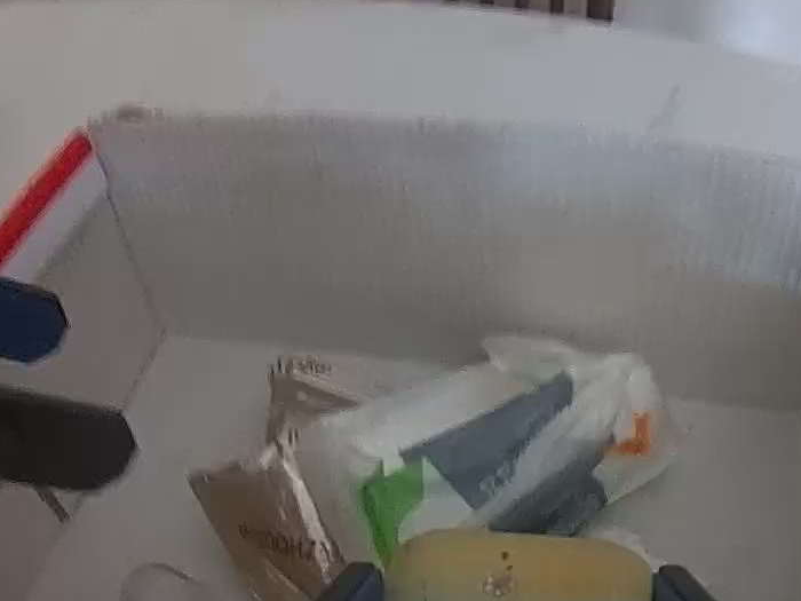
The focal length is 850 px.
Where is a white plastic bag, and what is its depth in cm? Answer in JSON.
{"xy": [530, 437], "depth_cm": 23.0}
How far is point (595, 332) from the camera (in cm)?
30.6
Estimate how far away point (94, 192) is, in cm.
28.0
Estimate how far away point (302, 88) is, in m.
0.483
